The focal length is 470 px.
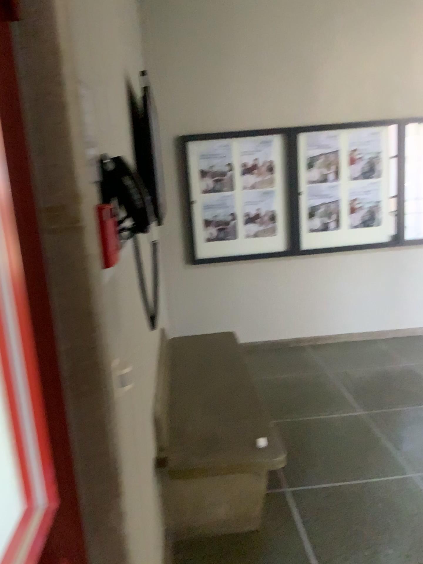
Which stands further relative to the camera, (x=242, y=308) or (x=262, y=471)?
(x=242, y=308)

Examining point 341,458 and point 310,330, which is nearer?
point 341,458

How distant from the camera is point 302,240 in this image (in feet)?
14.2

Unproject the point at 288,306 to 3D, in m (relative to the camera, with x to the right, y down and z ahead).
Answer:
(0.74, 0.29, 4.43)

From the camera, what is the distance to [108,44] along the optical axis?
134cm

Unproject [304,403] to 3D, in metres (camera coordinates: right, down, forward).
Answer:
(0.65, 0.89, 3.28)

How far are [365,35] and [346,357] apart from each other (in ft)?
9.02

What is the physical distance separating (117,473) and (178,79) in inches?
144

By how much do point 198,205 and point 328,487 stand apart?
101 inches

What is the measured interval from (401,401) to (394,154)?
2.20 metres

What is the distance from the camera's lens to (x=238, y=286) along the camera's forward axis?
4363 mm

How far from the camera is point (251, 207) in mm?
4227

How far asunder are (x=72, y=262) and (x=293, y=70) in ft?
12.2

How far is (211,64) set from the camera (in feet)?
13.0

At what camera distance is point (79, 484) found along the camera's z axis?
90 centimetres

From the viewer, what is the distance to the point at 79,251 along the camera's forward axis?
2.80ft

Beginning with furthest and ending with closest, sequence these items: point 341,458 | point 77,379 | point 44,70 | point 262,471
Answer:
point 341,458 → point 262,471 → point 77,379 → point 44,70

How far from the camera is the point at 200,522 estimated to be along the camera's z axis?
215 centimetres

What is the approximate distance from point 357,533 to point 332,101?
3.36 metres

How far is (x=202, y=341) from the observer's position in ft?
10.9

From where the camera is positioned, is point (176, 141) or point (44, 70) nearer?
point (44, 70)

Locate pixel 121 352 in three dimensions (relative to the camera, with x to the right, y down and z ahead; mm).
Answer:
(-206, 176, 1082)

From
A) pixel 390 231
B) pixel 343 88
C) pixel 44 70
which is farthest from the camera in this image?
pixel 390 231
